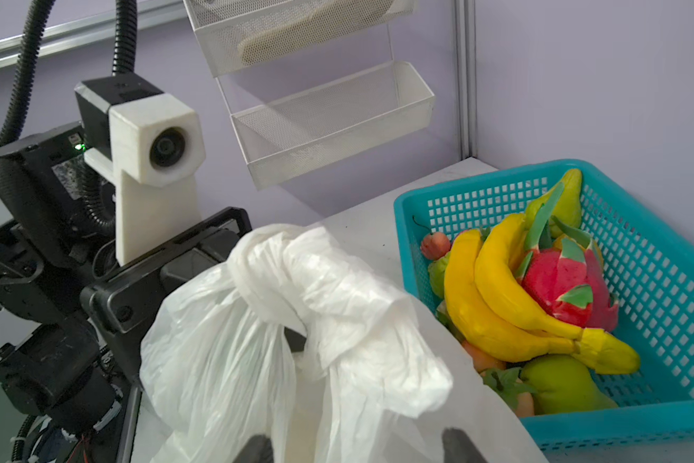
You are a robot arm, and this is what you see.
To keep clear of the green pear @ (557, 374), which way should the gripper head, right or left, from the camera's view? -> Left.
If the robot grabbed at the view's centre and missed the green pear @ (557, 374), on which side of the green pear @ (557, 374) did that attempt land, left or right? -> Left.
